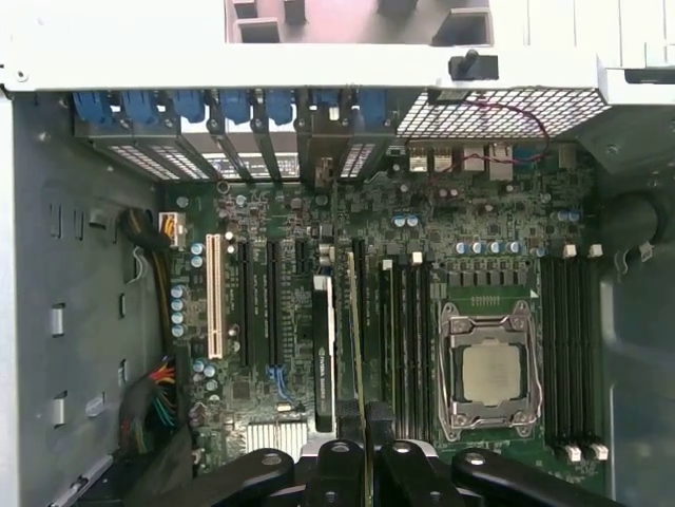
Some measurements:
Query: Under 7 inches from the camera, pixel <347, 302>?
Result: nope
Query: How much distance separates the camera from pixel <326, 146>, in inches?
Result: It's 8.4 inches away.
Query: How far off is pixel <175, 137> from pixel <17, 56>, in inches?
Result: I get 2.5 inches.
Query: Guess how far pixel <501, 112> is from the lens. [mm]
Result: Somewhere near 230 millimeters.
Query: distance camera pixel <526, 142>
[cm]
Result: 28.5 centimeters, roughly.
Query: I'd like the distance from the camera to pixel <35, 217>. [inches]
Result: About 6.5 inches from the camera.
